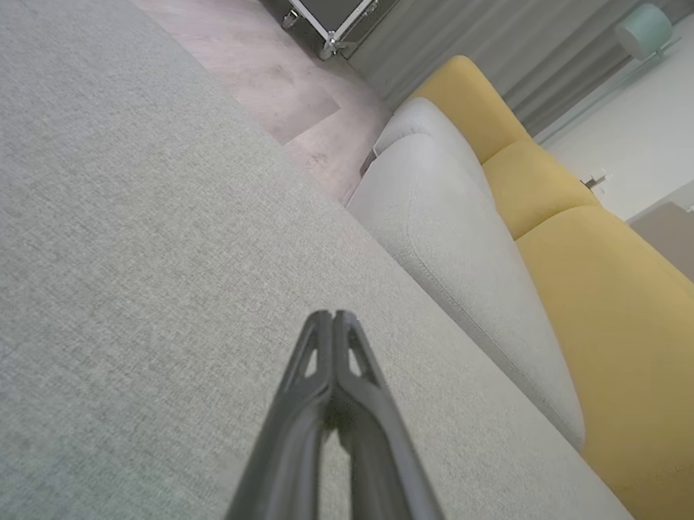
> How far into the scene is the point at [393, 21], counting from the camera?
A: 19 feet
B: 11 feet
B
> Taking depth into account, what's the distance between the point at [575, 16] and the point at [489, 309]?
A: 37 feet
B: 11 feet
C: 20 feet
B
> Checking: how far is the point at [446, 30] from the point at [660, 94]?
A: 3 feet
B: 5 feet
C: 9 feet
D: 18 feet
B
